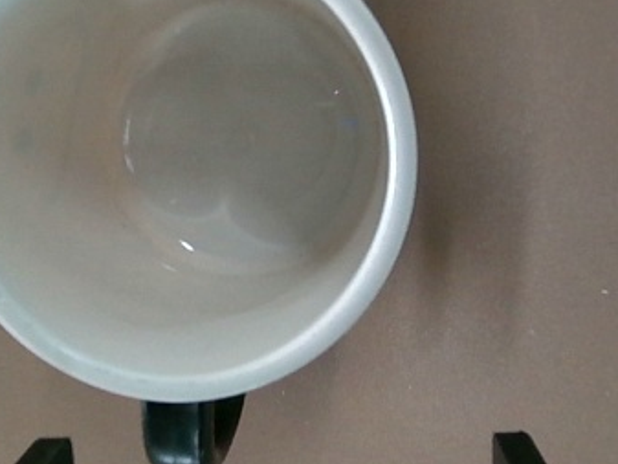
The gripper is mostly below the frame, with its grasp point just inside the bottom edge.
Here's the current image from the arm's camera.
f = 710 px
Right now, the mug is 9.9 cm from the gripper tips.
